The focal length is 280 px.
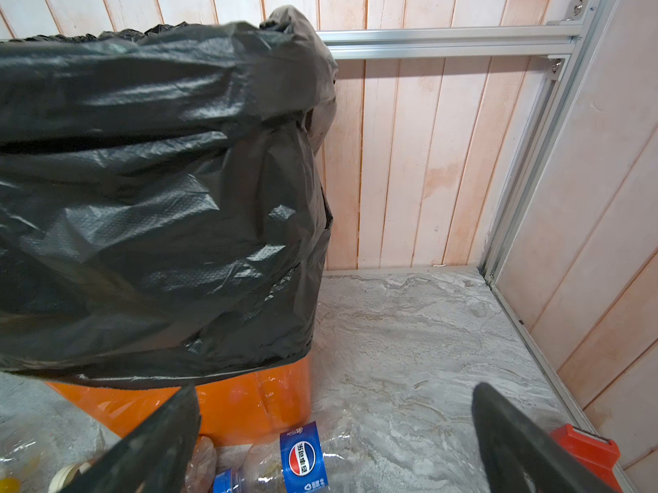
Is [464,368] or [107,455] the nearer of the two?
[107,455]

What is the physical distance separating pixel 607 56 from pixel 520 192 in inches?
7.59

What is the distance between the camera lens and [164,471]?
7.9 centimetres

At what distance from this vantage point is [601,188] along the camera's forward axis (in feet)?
1.192

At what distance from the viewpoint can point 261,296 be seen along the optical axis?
0.184 metres

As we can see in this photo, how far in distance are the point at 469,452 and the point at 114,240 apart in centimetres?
40.6

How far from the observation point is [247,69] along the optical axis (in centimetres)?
9.7

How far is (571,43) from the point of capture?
35.4 cm

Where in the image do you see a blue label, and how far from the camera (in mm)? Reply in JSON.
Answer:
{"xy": [302, 456], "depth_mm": 281}

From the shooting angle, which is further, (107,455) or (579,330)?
(579,330)

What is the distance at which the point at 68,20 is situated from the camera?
1.228ft

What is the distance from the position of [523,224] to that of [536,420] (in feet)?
1.011

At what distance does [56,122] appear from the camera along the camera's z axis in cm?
9.7

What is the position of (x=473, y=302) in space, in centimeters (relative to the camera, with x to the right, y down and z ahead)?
(26.3, 9.6, 50.0)

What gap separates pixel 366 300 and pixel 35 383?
51.8 cm

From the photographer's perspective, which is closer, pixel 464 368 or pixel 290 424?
pixel 290 424

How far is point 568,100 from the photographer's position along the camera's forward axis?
0.389 metres

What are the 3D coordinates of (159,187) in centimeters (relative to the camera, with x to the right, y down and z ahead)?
(-7.6, -2.5, 12.5)
